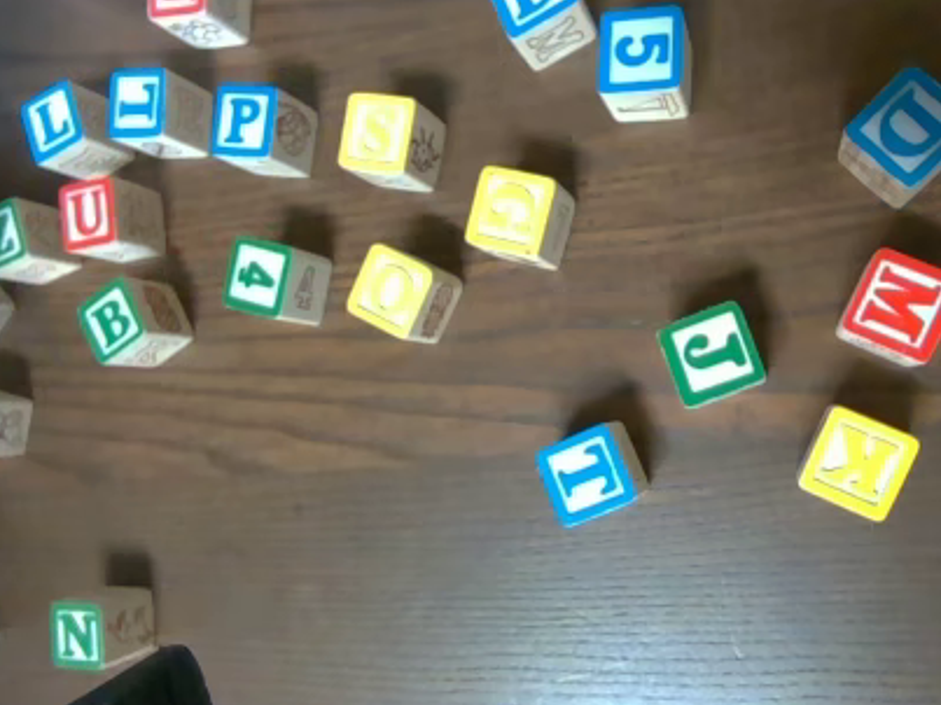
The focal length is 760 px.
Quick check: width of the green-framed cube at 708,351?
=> roughly 30 mm
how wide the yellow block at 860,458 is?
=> roughly 30 mm
